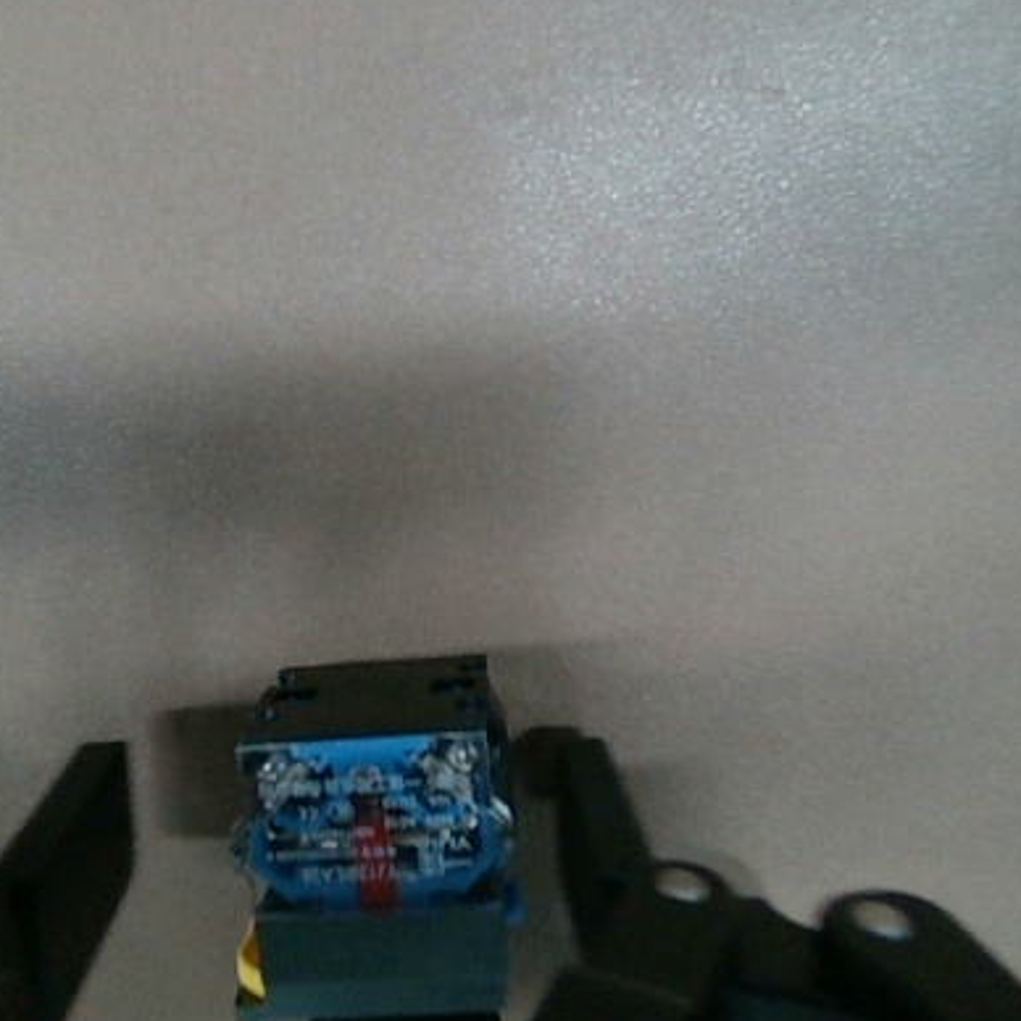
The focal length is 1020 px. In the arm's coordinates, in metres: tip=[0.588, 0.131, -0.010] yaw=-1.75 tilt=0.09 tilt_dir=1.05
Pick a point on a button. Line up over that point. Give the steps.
Button: pixel (361, 853)
Where the gripper would land: (341, 780)
Error right in the picture ≈ 0.007 m
Error up in the picture ≈ 0.004 m
Picture right, in the arm's axes = (cos(yaw), sin(yaw)) = (cos(-1.75), sin(-1.75)) = (-0.178, -0.984)
Picture up, in the arm's axes = (-sin(yaw), cos(yaw)) = (0.984, -0.178)
Move = error right × picture right + error up × picture up = 0.007 × (-0.178, -0.984) + 0.004 × (0.984, -0.178) = (0.003, -0.008) m
Target = tip + move = (0.588, 0.131) + (0.003, -0.008) = (0.591, 0.123) m
Length of the move = √(0.003² + (-0.008)²) = 0.009 m
Lined up to begin with (within 0.02 m)? 0.009 < 0.02, so yes
